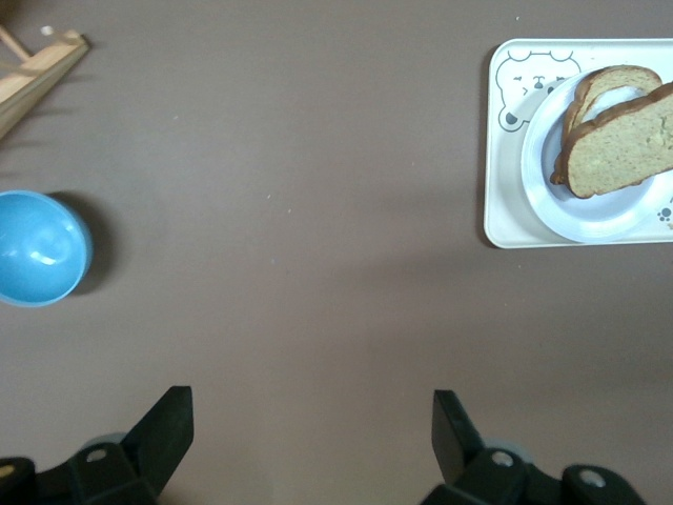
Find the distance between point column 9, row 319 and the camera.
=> approx. 20.9 inches
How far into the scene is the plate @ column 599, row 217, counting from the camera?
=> approx. 22.3 inches
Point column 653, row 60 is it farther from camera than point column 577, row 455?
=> no
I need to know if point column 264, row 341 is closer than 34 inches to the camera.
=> yes
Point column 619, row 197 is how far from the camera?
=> approx. 22.2 inches
